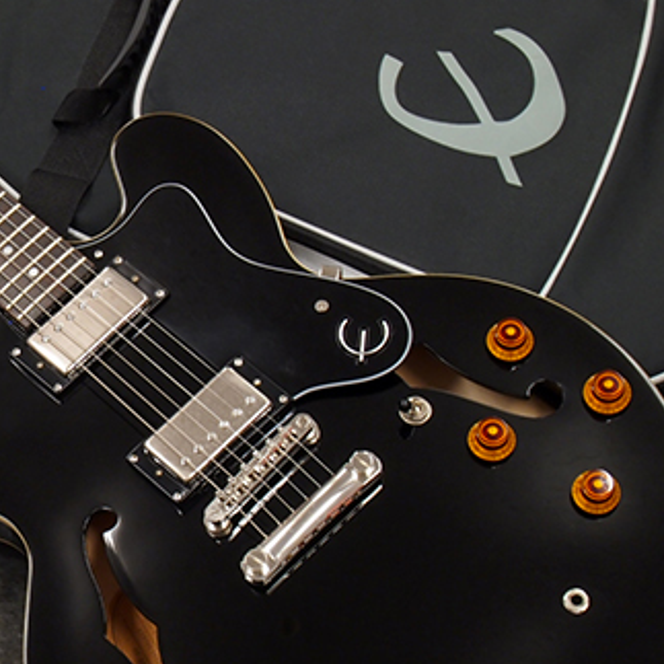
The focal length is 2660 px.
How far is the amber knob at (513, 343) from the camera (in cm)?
153.7
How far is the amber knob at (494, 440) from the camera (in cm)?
151.0
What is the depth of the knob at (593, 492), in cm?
148.1
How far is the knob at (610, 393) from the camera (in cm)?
150.8
